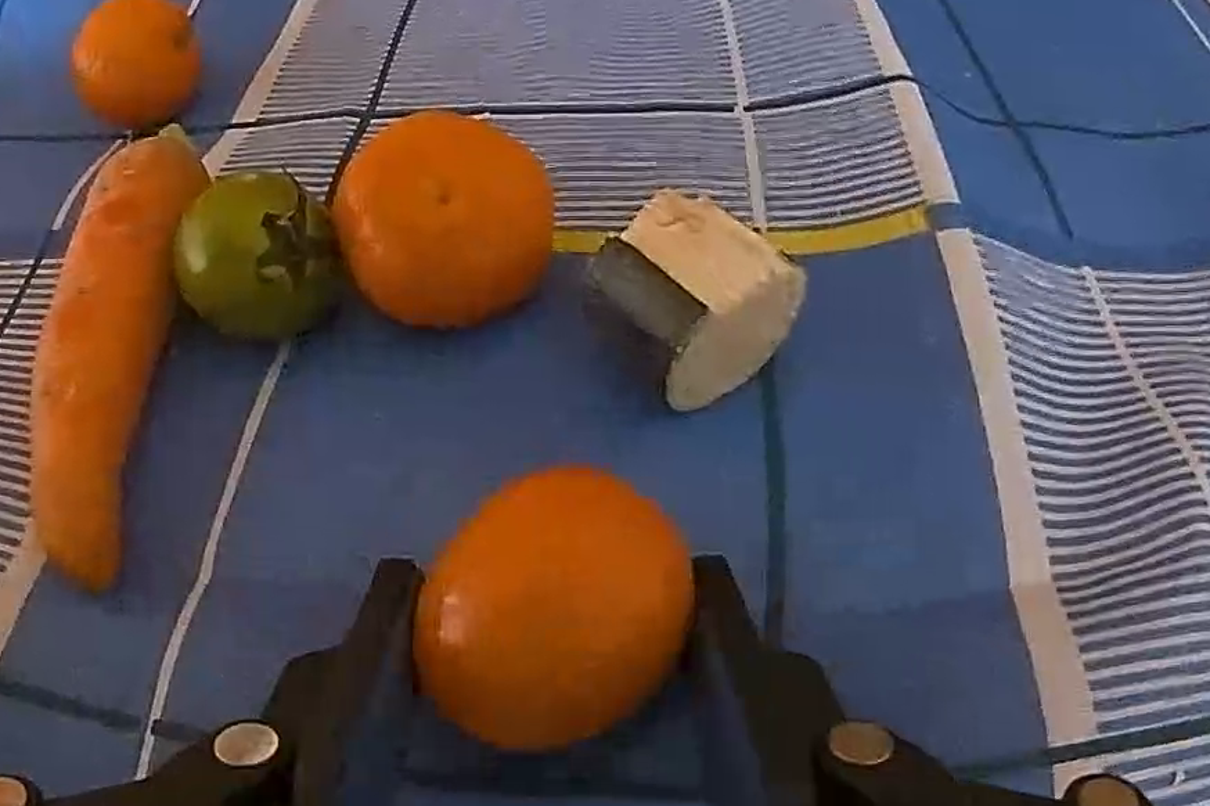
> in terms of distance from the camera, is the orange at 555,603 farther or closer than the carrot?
closer
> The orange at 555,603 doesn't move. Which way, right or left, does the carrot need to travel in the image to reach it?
right
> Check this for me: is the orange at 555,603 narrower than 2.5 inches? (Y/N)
Y.
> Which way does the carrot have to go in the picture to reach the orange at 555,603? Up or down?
down
